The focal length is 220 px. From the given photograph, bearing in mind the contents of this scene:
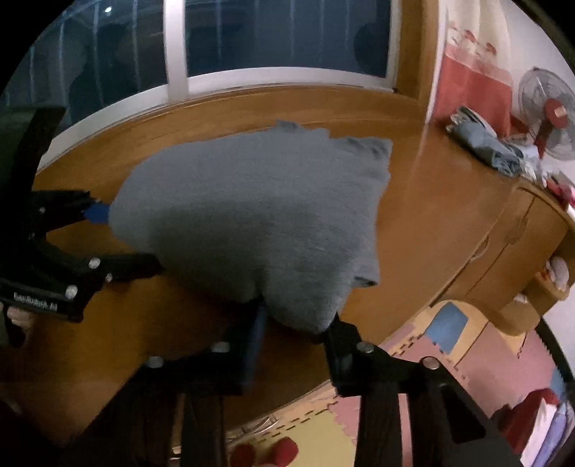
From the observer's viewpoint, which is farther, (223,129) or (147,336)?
(223,129)

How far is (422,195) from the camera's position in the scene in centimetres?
25.3

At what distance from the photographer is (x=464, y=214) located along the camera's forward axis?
231 millimetres

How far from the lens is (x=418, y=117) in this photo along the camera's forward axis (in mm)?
554

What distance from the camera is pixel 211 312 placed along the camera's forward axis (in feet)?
0.454

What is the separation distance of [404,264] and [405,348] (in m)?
0.865

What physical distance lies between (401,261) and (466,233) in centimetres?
12.3

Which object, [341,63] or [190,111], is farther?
[341,63]

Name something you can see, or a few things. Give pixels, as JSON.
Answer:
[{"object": "window", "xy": [280, 39]}, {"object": "sweater", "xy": [251, 215]}]

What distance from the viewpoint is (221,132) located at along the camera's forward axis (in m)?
0.310

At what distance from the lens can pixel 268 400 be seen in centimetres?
10.7

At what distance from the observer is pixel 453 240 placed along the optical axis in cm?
19.8

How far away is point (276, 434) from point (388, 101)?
1.137m

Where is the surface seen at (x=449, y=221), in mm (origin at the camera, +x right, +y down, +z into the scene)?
(198, -33, 220)

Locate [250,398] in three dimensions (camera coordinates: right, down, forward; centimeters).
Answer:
(-2.3, 8.8, 10.7)

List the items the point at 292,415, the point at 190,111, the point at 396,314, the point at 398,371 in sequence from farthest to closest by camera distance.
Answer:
1. the point at 292,415
2. the point at 190,111
3. the point at 396,314
4. the point at 398,371

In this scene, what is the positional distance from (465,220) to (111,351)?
0.391 m

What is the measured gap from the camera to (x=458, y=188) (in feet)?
0.914
